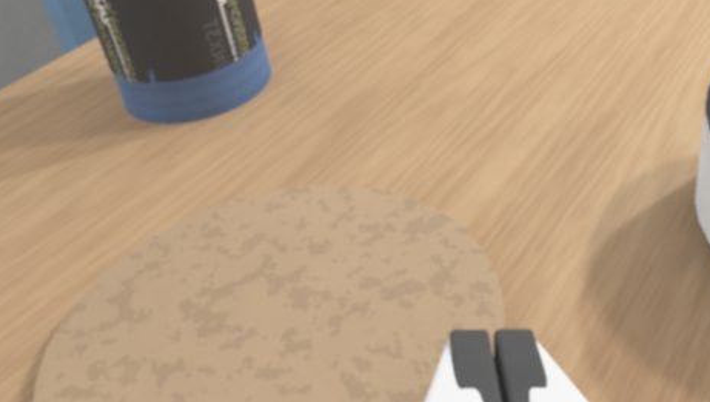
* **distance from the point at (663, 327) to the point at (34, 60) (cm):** 228.4
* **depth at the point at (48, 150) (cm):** 26.1
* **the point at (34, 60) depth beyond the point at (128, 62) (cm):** 197.2
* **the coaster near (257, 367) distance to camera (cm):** 16.8
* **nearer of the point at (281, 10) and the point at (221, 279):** point at (221, 279)
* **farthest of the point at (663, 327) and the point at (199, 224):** point at (199, 224)
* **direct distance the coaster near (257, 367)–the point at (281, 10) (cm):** 18.9
